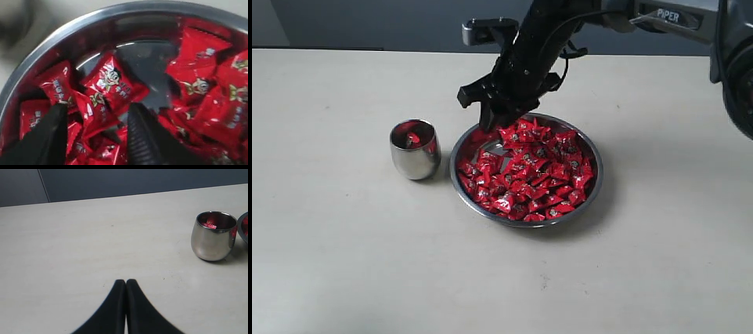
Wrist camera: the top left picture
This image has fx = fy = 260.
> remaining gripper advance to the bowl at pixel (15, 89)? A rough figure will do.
roughly 6 centimeters
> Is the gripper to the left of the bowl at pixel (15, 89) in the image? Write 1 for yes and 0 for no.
0
